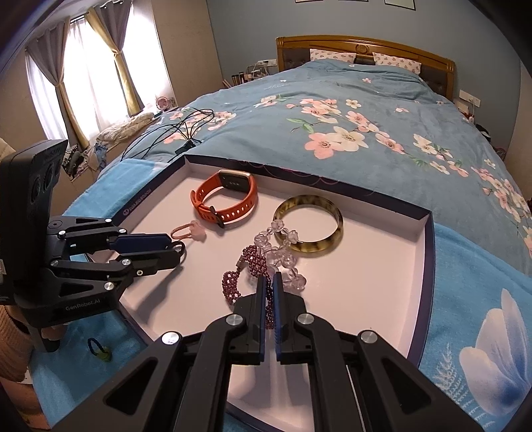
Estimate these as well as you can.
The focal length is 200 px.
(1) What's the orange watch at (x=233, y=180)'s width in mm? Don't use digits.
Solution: sixty-four millimetres
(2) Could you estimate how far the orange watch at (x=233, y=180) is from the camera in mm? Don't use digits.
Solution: two hundred eleven millimetres
